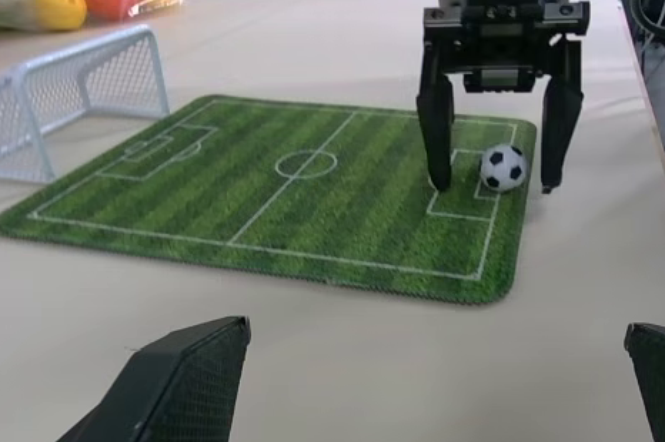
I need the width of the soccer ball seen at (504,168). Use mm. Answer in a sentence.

The width of the soccer ball seen at (504,168) is 22 mm.

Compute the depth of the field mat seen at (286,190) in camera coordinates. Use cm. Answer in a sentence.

The depth of the field mat seen at (286,190) is 27.3 cm.

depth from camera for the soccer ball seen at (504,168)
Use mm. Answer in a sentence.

The depth of the soccer ball seen at (504,168) is 262 mm.

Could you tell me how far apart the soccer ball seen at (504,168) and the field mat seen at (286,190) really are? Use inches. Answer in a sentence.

Measured in 3D, the distance from the soccer ball seen at (504,168) to the field mat seen at (286,190) is 4.1 in.

